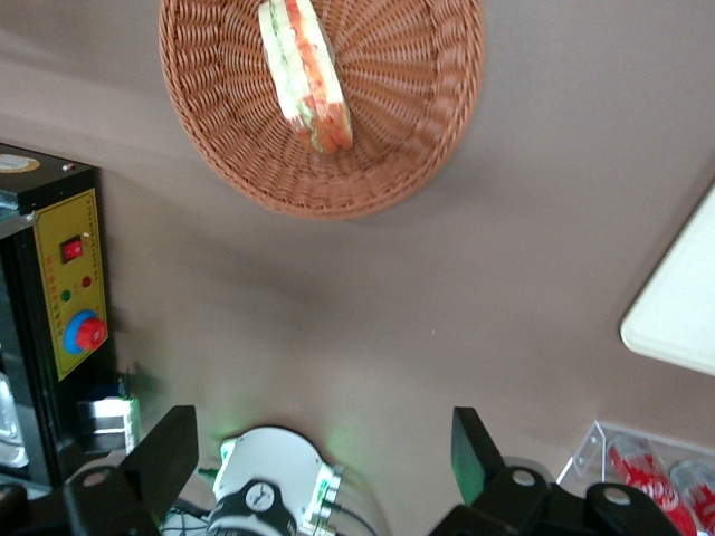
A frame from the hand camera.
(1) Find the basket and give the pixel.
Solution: (437, 123)
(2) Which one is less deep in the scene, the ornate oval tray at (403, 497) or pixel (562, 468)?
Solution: not found
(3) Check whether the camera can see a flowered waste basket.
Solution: no
